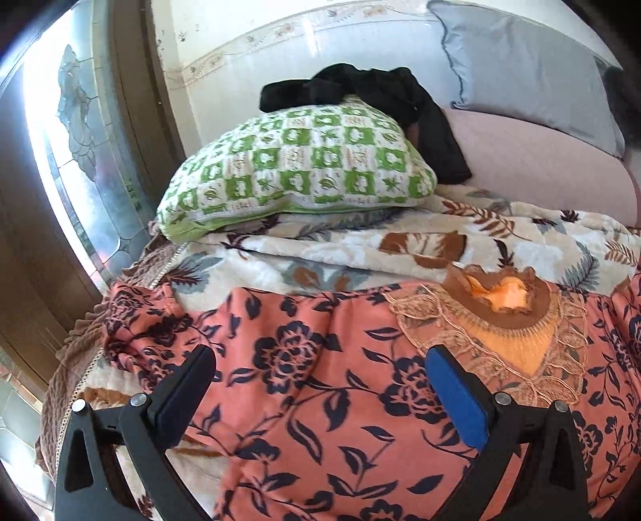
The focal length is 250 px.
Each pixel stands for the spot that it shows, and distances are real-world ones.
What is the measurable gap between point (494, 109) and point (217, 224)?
2.224 ft

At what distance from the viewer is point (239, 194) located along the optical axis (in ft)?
1.194

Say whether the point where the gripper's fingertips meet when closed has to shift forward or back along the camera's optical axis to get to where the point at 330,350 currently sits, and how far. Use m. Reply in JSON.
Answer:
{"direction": "forward", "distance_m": 0.084}

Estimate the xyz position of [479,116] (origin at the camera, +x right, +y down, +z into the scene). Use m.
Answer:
(0.365, -0.361, 0.380)

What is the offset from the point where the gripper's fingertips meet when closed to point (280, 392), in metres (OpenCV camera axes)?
(-0.030, 0.056, 0.043)

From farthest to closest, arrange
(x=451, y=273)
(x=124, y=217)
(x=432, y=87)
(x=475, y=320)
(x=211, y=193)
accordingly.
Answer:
(x=124, y=217), (x=432, y=87), (x=211, y=193), (x=451, y=273), (x=475, y=320)

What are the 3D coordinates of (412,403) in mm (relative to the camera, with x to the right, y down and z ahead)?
(72, 99, 160)

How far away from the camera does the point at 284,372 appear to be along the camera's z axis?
0.617 ft

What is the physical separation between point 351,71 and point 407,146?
260 mm

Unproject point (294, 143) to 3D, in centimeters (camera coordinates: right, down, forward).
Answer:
(-3.7, -20.1, 33.6)

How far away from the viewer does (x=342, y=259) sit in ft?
1.014

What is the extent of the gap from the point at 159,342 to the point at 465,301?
0.355 m

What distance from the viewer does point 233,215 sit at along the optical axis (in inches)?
14.99

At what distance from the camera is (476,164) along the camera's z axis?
0.372 m

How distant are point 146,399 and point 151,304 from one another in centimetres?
28.1

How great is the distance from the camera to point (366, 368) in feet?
0.646

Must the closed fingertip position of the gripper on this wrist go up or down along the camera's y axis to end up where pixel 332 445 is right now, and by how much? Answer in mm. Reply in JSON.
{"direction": "down", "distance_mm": 86}

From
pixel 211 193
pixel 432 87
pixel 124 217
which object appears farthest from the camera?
pixel 124 217

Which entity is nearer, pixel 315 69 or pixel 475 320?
pixel 475 320

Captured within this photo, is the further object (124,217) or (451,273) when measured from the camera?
(124,217)

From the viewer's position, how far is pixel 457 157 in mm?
376

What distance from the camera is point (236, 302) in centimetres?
24.3

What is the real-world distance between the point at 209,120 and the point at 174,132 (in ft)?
0.519

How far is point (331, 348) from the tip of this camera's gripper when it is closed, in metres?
0.092

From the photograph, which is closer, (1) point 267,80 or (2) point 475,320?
(2) point 475,320

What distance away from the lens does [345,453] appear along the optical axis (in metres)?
0.137

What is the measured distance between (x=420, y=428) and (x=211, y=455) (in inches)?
6.53
